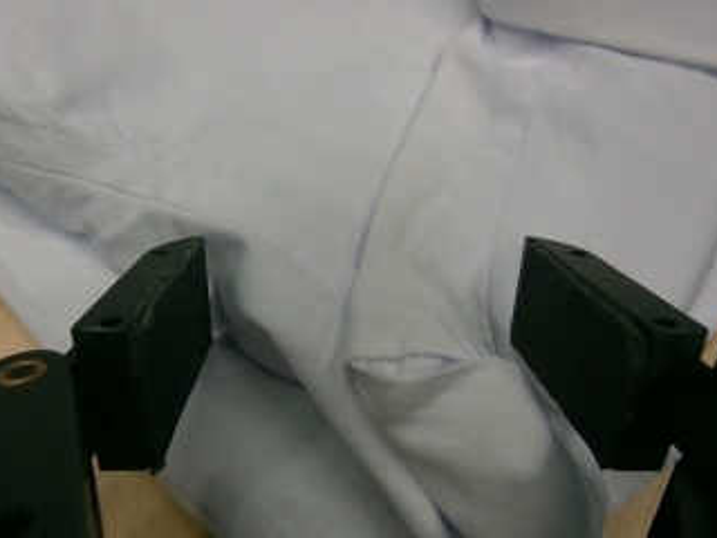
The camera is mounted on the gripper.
Hey, which is nearer the camera, the spot at (467,308) or the spot at (543,178)? The spot at (467,308)
How much distance separates the camera from the spot at (626,359)? Write numbers in words. Three inches
How far into the scene is the spot at (395,458), counting from the camera? Write numbers in words. Three inches
How far away from the viewer does the spot at (305,400) sit? Write numbers in words. Four inches
The spot at (543,178) and the spot at (626,359): distance? Write numbers in words. Three inches
Can you estimate how far the spot at (429,90) is from the spot at (305,400)? Write numbers in words. Four inches
Quick one: depth of the spot at (243,97)? Write numbers in words. Five inches
